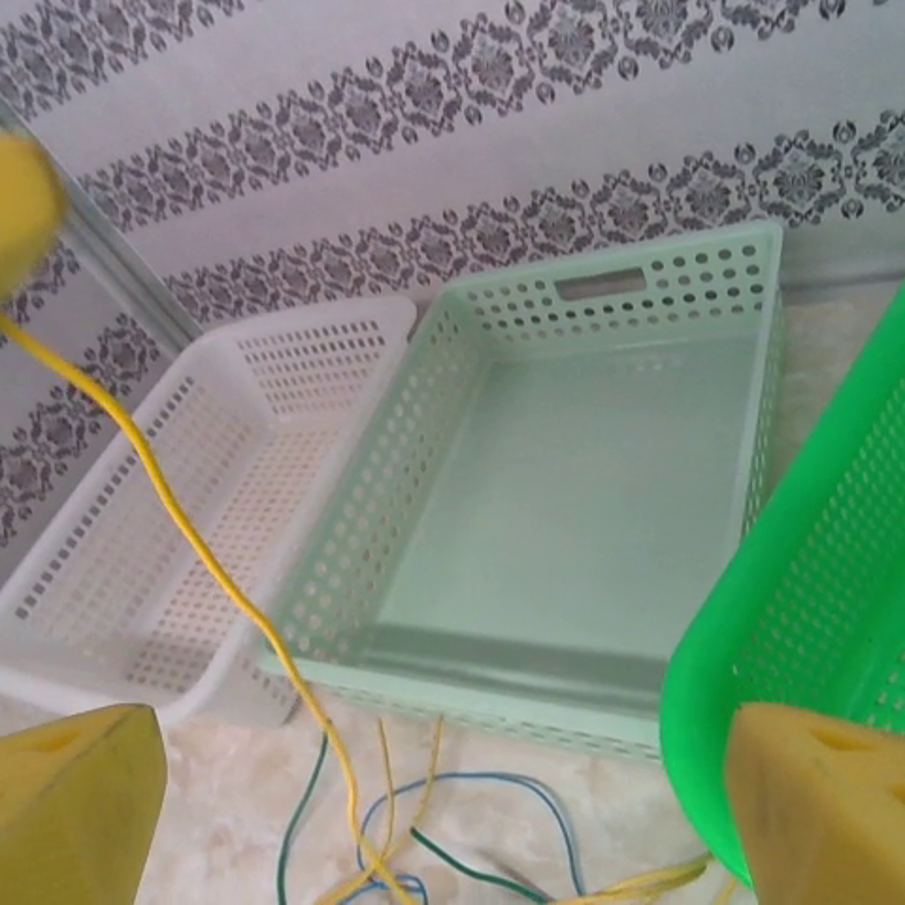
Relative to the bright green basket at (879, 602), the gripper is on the left.
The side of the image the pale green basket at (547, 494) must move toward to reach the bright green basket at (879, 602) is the right.
